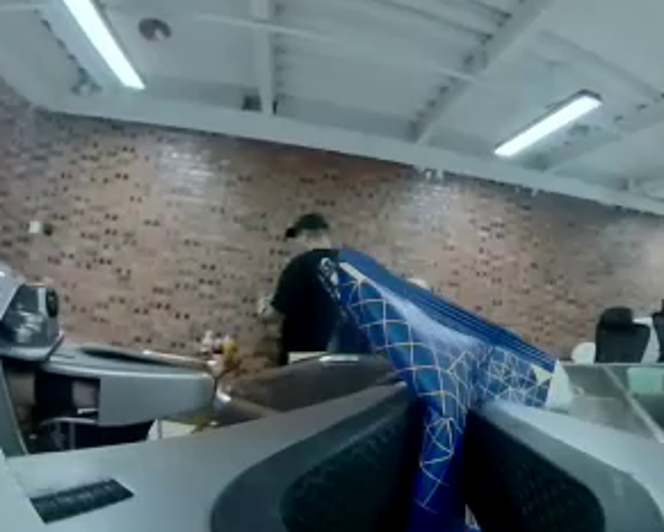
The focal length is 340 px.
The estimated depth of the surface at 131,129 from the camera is 3.86 m.
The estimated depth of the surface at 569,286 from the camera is 4.45 m.
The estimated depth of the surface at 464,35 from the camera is 2.34 m.
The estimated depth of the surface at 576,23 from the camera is 1.81 m.
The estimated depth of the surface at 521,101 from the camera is 3.04 m.
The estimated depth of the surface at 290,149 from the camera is 4.06 m.
